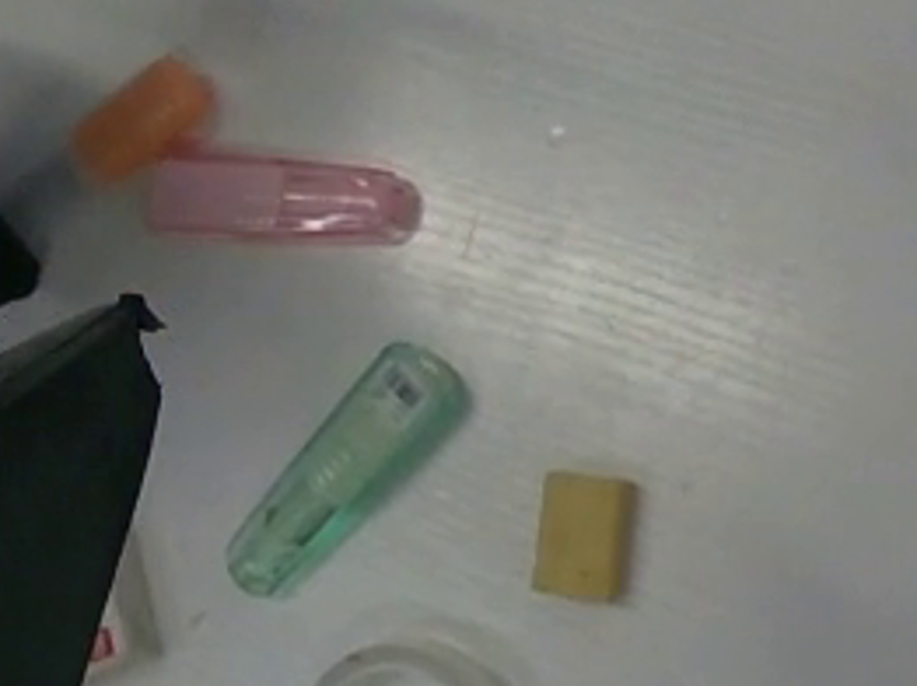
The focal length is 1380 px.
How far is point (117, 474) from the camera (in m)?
0.138
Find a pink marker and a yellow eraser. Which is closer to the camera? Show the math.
Pink marker: pixel (218, 194), depth ≈ 41.5 cm
Yellow eraser: pixel (582, 509), depth ≈ 36.8 cm
Depths: 36.8 < 41.5
Closer: yellow eraser
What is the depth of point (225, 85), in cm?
43.7
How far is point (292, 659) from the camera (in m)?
0.390
